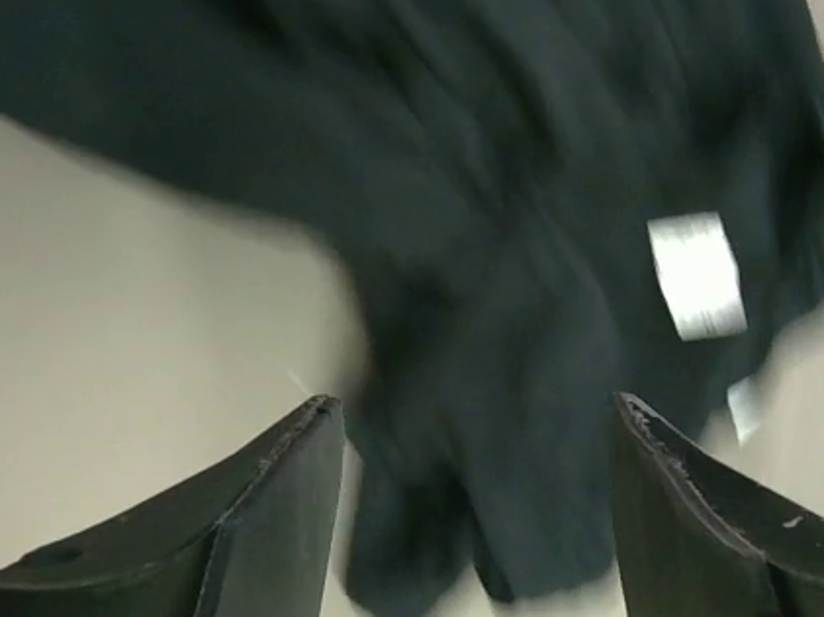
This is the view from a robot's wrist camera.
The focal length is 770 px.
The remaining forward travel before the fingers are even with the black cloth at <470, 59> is 0.155 m.
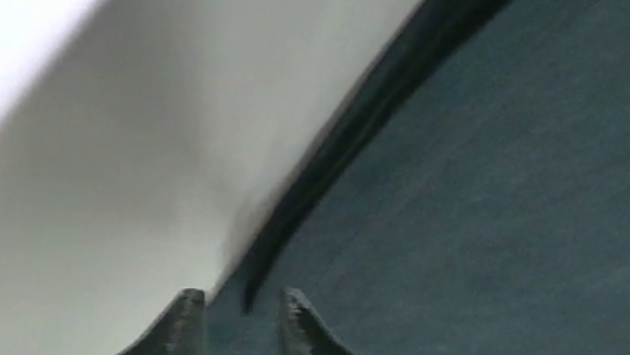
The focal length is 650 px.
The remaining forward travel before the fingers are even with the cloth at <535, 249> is 0.027 m.
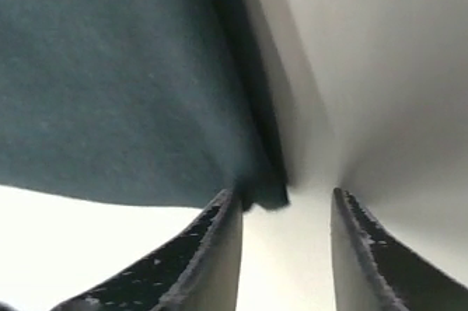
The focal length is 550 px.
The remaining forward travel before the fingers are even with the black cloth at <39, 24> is 0.047 m.
